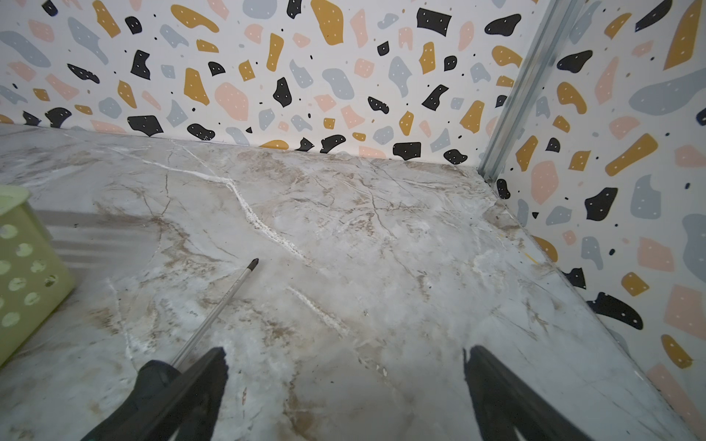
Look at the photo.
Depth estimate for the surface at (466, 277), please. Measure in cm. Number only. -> 26.1
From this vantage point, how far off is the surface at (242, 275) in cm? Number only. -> 23.4
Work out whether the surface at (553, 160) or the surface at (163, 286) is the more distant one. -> surface at (553, 160)
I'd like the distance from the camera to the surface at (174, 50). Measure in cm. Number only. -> 39.3
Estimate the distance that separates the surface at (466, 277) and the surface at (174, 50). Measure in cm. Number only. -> 52.2
